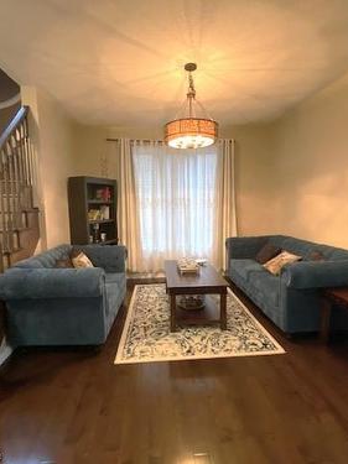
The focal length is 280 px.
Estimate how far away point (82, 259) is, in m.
3.20
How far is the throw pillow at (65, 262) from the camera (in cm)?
305.3
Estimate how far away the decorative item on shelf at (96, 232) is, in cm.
447.3
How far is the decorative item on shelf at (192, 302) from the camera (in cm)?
315.8
